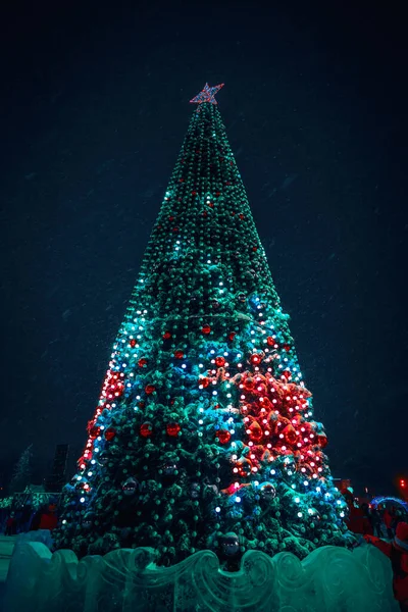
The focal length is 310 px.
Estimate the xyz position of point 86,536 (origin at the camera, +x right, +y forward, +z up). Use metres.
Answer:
(-1.59, 4.21, -3.10)

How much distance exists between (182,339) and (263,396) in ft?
5.57

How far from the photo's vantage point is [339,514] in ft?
14.8

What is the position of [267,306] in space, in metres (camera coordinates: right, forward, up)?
(1.23, 6.01, -0.01)

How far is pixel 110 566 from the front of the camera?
355 centimetres

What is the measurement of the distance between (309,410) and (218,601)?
3.01 m

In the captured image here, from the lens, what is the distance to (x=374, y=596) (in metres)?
3.44

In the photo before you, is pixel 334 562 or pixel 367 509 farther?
pixel 367 509

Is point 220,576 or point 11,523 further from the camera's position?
point 11,523

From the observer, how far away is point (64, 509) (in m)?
4.80

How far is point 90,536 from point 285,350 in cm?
411

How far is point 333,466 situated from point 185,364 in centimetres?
4566

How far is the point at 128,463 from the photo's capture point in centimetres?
452

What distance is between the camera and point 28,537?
4.46 meters

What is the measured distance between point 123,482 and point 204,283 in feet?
11.7

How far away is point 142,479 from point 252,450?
1.63 metres

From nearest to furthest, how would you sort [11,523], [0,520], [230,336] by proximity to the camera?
[230,336] → [11,523] → [0,520]

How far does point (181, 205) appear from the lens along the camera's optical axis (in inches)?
284

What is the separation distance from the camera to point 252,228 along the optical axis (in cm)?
702

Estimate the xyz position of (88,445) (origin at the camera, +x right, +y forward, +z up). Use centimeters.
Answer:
(-211, 570, -254)

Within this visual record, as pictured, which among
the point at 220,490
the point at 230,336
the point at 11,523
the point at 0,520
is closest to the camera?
the point at 220,490

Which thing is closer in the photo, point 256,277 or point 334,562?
point 334,562

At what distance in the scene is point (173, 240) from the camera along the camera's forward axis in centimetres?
671
